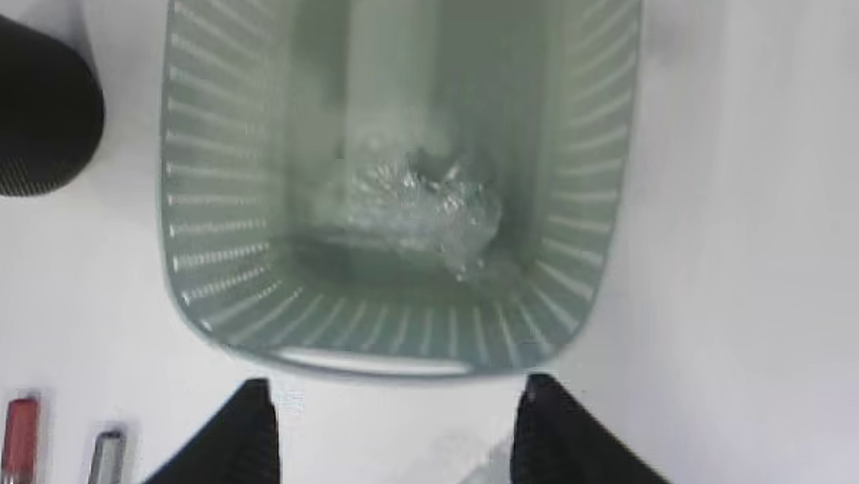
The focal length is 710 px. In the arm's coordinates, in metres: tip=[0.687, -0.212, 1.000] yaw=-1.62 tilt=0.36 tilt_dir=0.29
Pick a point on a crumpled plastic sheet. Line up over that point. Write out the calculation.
Crumpled plastic sheet: pixel (419, 201)
Where the gripper would land: (439, 268)
Gap right in the image: about -0.006 m
Gap up in the image: about 0.029 m
Image right, in the arm's axes = (cos(yaw), sin(yaw)) = (cos(-1.62), sin(-1.62)) = (-0.049, -0.999)
Image up, in the arm's axes = (-sin(yaw), cos(yaw)) = (0.999, -0.049)
Move = gap right * image right + gap up * image up = -0.006 * (-0.049, -0.999) + 0.029 * (0.999, -0.049) = (0.029, 0.005) m
Target = tip + move = (0.687, -0.212) + (0.029, 0.005) = (0.716, -0.207) m
Length of the move = sqrt(0.029^2 + 0.005^2) = 0.029 m
Already lined up (within 0.02 m)? 0.029 >= 0.02, so no
